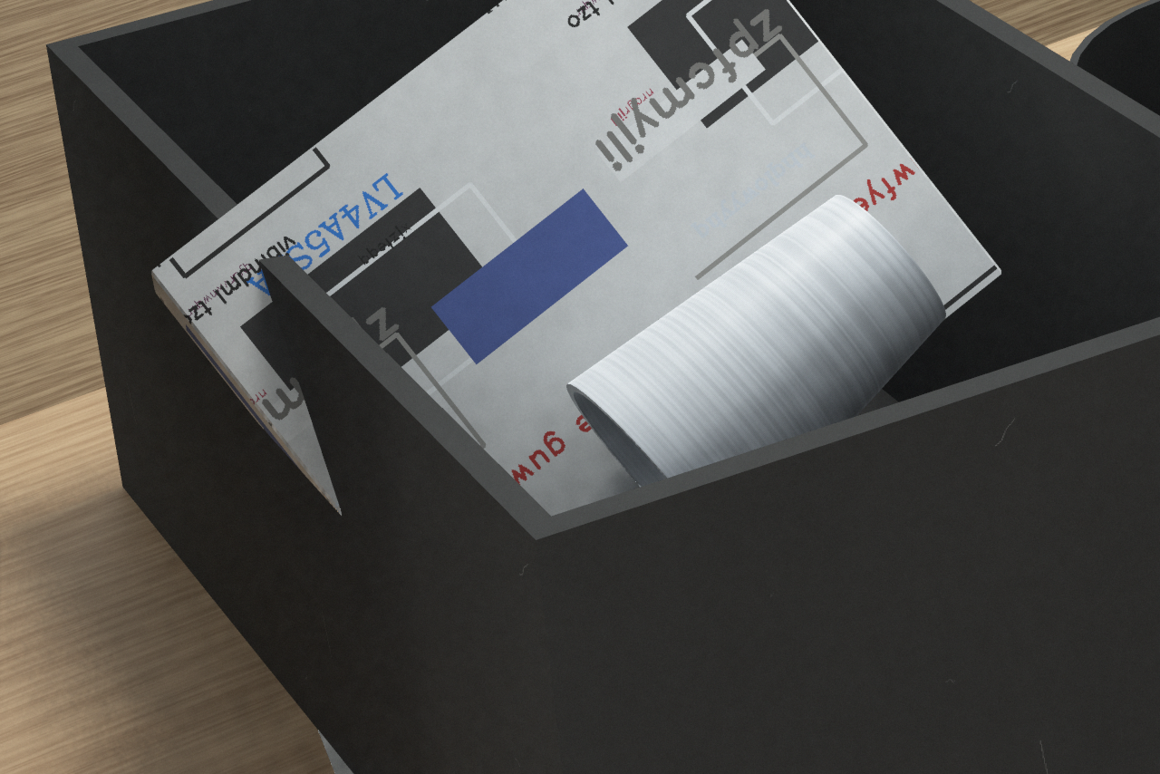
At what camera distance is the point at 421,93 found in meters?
1.096

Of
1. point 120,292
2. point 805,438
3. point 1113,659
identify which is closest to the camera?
point 805,438

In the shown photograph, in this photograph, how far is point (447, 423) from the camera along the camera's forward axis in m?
0.992

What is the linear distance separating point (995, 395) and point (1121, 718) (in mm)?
121

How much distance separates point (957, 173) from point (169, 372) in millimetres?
265

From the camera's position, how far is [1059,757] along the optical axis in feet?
3.432

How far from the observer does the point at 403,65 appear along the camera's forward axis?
1296 mm

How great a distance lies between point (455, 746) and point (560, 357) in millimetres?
121

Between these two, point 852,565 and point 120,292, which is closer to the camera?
point 852,565

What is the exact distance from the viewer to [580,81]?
110.0cm

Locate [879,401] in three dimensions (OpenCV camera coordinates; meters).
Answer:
(0.105, 0.005, 1.323)

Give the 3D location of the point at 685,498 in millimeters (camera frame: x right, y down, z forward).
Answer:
(27, 28, 952)

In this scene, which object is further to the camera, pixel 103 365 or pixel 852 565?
pixel 103 365

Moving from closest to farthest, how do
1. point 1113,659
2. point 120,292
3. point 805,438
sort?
1. point 805,438
2. point 1113,659
3. point 120,292

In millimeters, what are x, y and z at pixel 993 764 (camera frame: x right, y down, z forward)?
(114, 104, 1036)

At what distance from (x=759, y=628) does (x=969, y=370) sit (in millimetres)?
303

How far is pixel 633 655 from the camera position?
0.964 m

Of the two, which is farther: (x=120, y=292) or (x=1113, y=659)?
(x=120, y=292)

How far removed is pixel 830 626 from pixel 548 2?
0.221 metres

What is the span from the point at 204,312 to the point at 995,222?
0.277 meters

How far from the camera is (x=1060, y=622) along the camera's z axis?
3.365 feet

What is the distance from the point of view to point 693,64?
3.622ft

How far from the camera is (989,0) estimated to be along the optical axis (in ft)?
12.873
